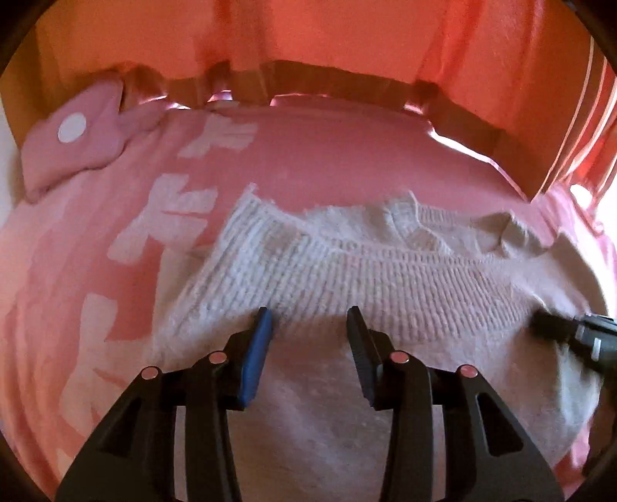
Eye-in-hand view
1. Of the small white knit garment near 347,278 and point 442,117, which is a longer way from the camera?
point 442,117
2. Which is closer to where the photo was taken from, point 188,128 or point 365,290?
point 365,290
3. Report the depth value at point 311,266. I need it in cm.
14.6
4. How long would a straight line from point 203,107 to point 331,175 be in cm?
23.5
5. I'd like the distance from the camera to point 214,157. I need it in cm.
21.9
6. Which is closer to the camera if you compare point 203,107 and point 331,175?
point 331,175
